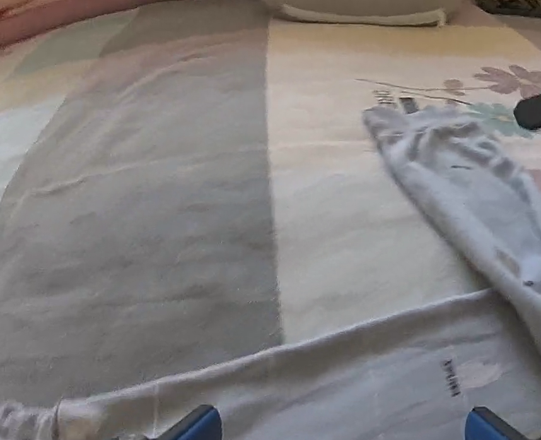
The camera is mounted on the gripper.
Which is closer to the camera if you compare the spot at pixel (528, 301) and the spot at pixel (396, 218)? I'd say the spot at pixel (528, 301).
What is the distance between the camera and the spot at pixel (28, 216)? Roughly is fine. Around 33 cm.
Range to the spot at pixel (226, 9)? Roughly is fine. That's 70 cm.
I need to know: is the spot at pixel (478, 249) over 10 cm from the camera? yes
From the camera, how far is the spot at pixel (71, 360)? Roughly is fine. 23 cm from the camera.
How far into the scene is the spot at pixel (148, 172), counting from the camera? Roughly is fine. That's 35 cm.
Quick check: how far is the spot at pixel (396, 218) from the spot at pixel (226, 9)? Roughly is fine. roughly 56 cm
Q: distance between the spot at pixel (148, 172) and the spot at pixel (71, 360)? Roughly is fine. 16 cm
